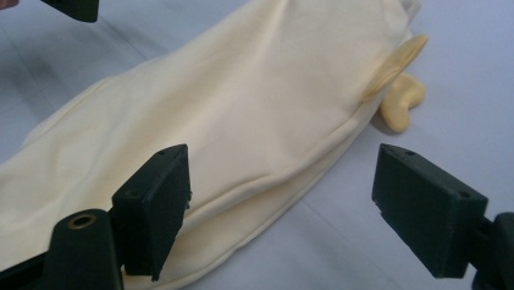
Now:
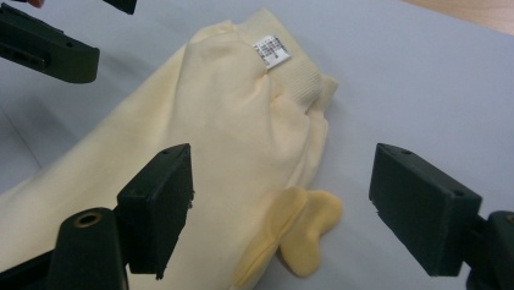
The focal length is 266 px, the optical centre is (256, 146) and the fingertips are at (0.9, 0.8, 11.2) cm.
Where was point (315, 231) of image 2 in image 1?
[406, 102]
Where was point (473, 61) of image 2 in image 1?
out of view
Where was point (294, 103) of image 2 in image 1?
[397, 2]
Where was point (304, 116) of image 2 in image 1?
[404, 11]
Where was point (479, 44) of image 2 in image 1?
out of view
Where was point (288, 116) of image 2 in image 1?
[392, 8]
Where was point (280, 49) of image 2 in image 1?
out of view
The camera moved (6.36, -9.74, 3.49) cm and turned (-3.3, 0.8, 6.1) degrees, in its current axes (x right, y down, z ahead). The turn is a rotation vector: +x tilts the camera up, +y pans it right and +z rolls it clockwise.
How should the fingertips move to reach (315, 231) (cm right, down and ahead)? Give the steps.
Same point in image 1: (406, 102)
Lens distortion: small
With the camera's turn undone = (406, 102) rotated by (3.3, -0.8, -6.1) degrees = (397, 71)
Parallax in y = 71 - 231 = -160 px
Pixels from centre = 71 - 146 = -75 px
Depth = (focal length * move down - pixels from centre * move ahead) / parallax = (266 * (-9.74) - (-75) * 3.49) / (-160) = (-2590.84 - (-261.75)) / (-160) = -2329.09 / (-160) = 14.6 cm
Right of the camera = (x - centre x) * depth / focal length = (315 - 256) * 14.6 / 266 = 3.2 cm
Down from the camera = (y - centre y) * depth / focal length = (231 - 146) * 14.6 / 266 = 4.7 cm
Offset = (right, down, depth) - fingertips = (3.2, 4.7, 14.6) - (0.9, 0.8, 11.2) = (2.3, 3.9, 3.4) cm
Between the fingers? no
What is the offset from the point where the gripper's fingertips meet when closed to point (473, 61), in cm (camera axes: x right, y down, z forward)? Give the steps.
Same point in image 1: out of view, so can't triangulate
Estimated depth ~ 18.7 cm
Right of the camera = (x - centre x) * depth / focal length = (473 - 256) * 18.7 / 266 = 15.3 cm
Down from the camera = (y - centre y) * depth / focal length = (61 - 146) * 18.7 / 266 = -6.0 cm
Offset = (right, down, depth) - fingertips = (15.3, -6.0, 18.7) - (0.9, 0.8, 11.2) = (14.4, -6.8, 7.5) cm
Between the fingers? no
